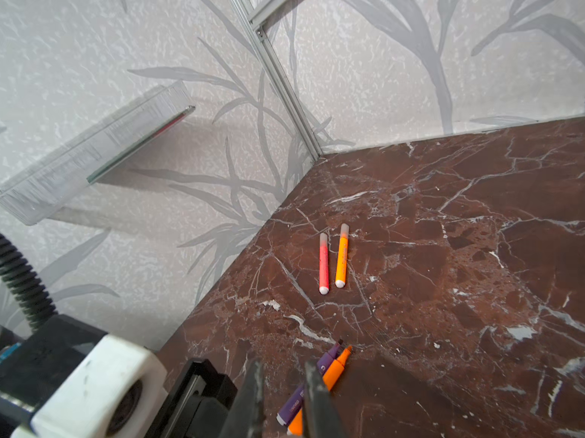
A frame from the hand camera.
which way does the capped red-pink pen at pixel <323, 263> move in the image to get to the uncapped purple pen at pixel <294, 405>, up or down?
Down
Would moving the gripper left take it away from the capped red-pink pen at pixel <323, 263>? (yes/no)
Yes
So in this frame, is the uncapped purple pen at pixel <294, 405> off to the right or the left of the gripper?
Right
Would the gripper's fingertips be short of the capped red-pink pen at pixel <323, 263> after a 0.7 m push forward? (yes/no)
No
